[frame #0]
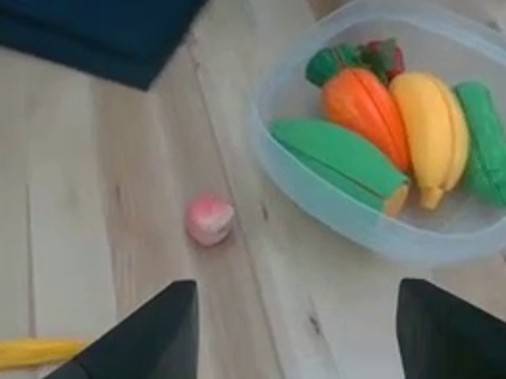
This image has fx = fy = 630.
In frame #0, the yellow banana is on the right.
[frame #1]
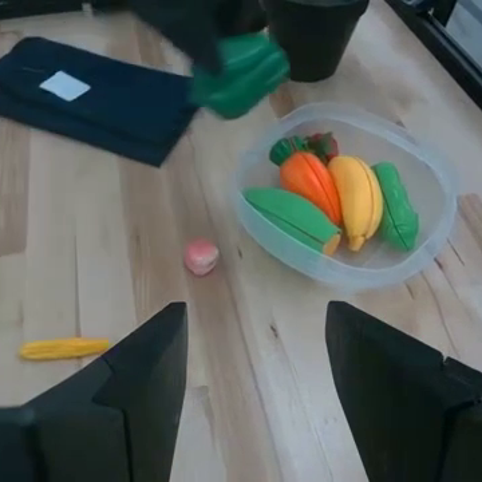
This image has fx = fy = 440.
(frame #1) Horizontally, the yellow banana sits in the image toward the right.
